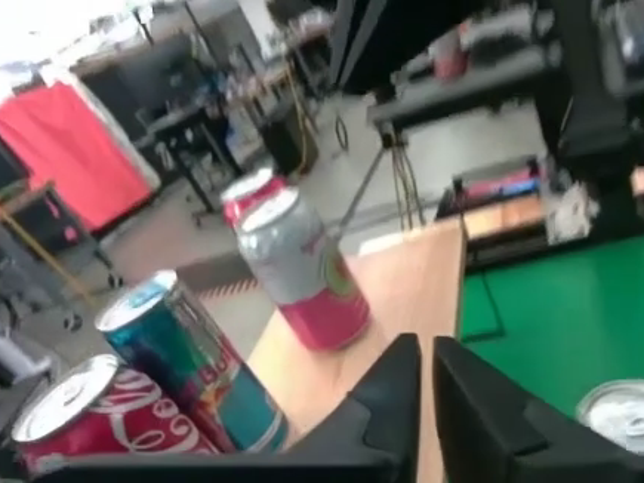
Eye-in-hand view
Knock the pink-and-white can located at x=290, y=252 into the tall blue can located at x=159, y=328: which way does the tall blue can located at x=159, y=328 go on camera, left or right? left
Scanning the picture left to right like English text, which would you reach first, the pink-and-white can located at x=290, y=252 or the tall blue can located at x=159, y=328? the tall blue can
